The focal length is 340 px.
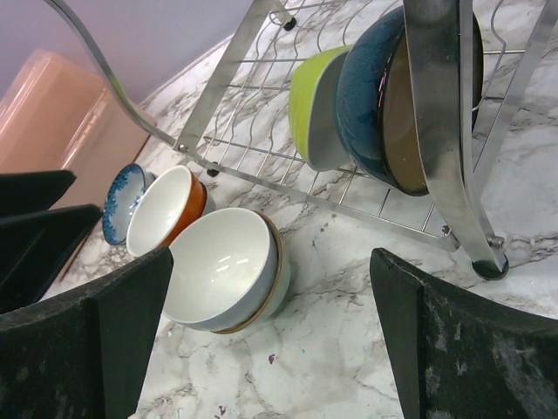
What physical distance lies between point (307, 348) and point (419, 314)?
24.5 centimetres

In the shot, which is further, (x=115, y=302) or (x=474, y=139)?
(x=474, y=139)

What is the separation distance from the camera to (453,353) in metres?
0.076

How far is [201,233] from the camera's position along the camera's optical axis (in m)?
0.346

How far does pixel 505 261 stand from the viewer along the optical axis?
237 millimetres

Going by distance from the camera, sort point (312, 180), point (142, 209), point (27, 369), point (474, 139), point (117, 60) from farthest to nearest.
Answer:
point (117, 60) → point (142, 209) → point (312, 180) → point (474, 139) → point (27, 369)

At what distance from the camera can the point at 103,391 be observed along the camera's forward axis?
95mm

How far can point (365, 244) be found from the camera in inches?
12.66

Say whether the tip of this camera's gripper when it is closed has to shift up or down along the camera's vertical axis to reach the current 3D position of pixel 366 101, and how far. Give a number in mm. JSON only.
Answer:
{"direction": "up", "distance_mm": 80}

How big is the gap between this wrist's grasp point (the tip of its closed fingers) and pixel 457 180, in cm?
9.0

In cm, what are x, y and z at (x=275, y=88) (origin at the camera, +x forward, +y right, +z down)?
(49.7, -0.8, -17.9)

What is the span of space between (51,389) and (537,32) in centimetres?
39.6

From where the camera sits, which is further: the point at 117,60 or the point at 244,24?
the point at 117,60

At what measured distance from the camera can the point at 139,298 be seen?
0.119m

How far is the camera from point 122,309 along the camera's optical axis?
0.106 metres

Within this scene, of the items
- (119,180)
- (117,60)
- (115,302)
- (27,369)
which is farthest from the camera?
(117,60)

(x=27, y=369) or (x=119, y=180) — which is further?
(x=119, y=180)

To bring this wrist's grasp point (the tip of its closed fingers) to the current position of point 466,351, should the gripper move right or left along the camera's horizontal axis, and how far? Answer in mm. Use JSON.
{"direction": "right", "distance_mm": 44}

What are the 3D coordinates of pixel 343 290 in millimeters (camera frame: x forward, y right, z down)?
(318, 57, 73)

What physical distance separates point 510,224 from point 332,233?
0.503 ft

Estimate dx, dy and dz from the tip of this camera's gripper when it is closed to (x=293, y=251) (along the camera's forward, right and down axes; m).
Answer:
(0.221, 0.018, 0.024)

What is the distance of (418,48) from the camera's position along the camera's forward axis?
119 millimetres

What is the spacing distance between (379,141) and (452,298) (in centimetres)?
12.1

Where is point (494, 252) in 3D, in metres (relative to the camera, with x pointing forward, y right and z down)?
(0.212, 0.133, 0.025)

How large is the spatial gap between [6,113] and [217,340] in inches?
20.67

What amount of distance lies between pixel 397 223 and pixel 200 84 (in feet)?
1.662

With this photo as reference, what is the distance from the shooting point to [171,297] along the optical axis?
12.04 inches
